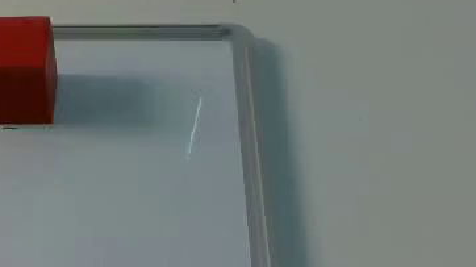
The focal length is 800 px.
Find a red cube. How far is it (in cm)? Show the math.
Location: (9, 70)
Edges: (9, 17), (9, 124)
Span in the image = 124 - 17 = 107 px
True span ~ 6.7 cm
Distance from the camera = focal length * true span / span in the image = 800 * 6.7 / 107 = 50.1 cm
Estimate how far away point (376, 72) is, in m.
0.55
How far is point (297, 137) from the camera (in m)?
0.51
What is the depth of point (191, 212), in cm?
47.1
